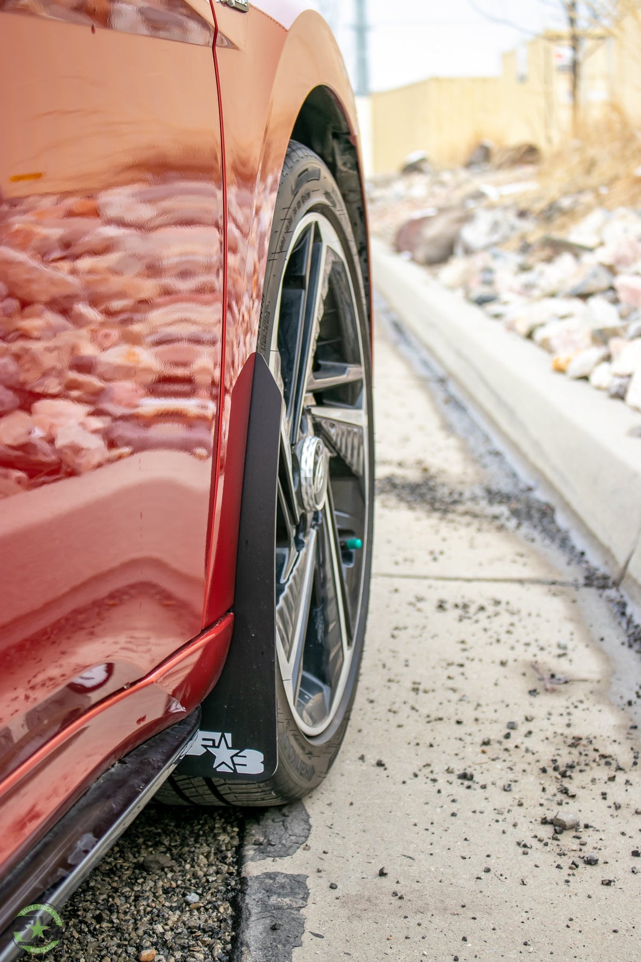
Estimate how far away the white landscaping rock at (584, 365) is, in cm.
424.6
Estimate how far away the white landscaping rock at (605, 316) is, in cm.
475.4
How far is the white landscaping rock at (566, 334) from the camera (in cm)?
473.4
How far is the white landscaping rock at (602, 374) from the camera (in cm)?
405.1
